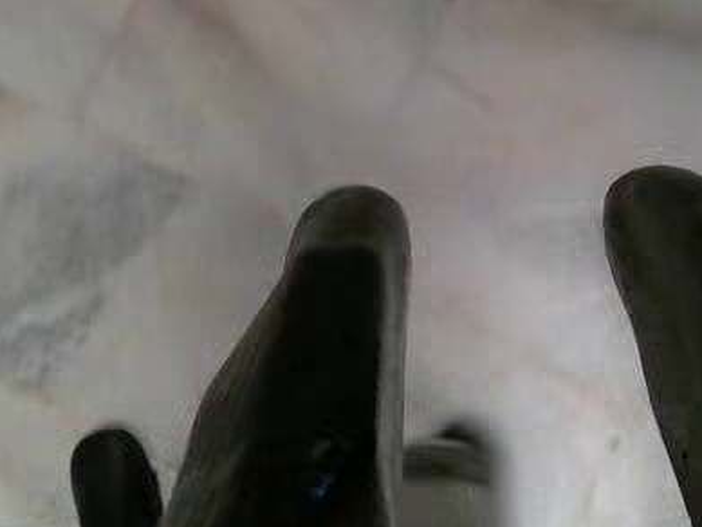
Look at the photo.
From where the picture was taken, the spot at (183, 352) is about 680 mm away.
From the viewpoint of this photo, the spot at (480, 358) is 636 mm away.
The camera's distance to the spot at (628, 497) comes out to 614 mm.
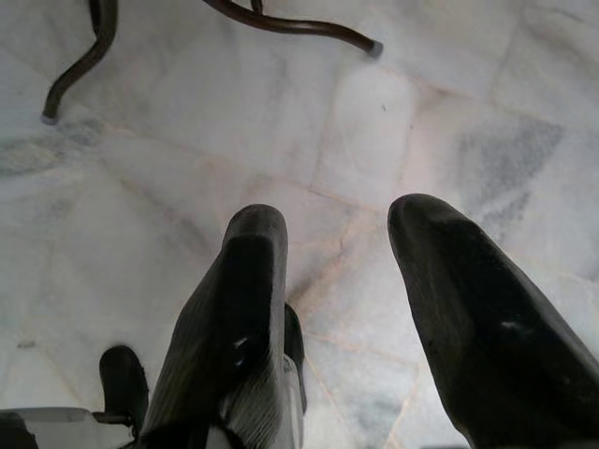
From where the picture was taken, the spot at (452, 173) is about 666 mm away.
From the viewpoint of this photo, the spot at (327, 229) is 660 mm away.
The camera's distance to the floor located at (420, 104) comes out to 681 mm.
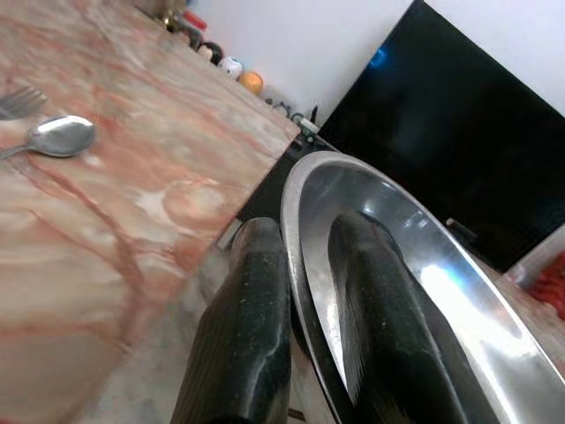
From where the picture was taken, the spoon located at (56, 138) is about 273 mm away.
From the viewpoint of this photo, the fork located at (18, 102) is 279 mm away.
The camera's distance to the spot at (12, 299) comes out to 166 mm.
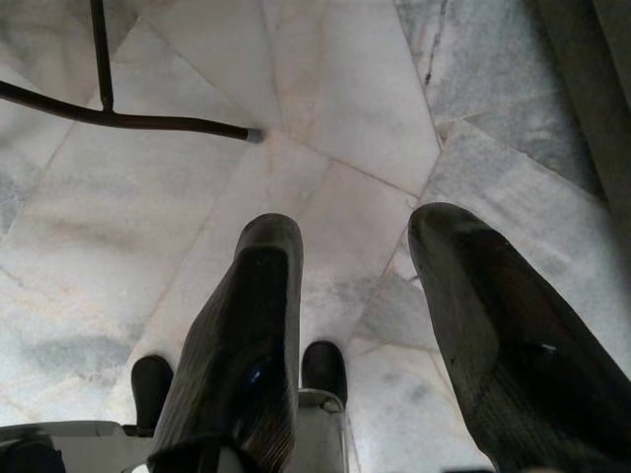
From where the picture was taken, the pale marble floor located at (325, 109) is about 705 mm away.
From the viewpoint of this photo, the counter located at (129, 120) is 589 mm away.
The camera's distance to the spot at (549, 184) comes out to 662 mm.
